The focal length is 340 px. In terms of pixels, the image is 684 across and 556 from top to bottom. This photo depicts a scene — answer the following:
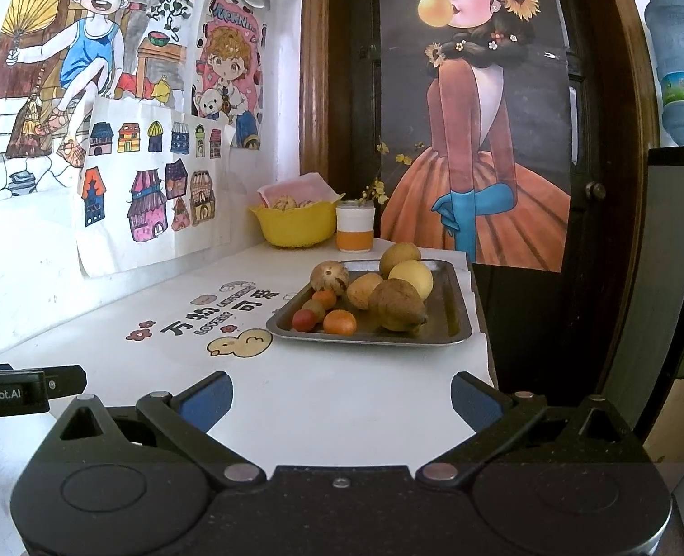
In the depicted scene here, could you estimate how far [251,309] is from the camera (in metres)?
0.410

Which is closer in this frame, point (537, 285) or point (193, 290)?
point (193, 290)

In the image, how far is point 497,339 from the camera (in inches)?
40.36

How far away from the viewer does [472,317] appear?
0.383 meters

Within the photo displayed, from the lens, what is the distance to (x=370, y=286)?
1.277 feet

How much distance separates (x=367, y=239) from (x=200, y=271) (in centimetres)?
34.3

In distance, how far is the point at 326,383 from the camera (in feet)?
0.847

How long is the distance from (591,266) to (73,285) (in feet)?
4.065

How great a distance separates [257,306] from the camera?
0.419 meters

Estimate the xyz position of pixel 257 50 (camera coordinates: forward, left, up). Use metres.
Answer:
(0.669, 0.205, 0.556)

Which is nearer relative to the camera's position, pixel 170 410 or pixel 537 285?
pixel 170 410

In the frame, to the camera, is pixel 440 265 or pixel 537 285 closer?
pixel 440 265

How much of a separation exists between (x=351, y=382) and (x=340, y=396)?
2.0 cm

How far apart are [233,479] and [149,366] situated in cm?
27.2

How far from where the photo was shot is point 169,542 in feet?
0.109

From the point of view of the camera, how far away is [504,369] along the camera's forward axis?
104.3 centimetres

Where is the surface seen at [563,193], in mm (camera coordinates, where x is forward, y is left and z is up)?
(834, -661, 260)
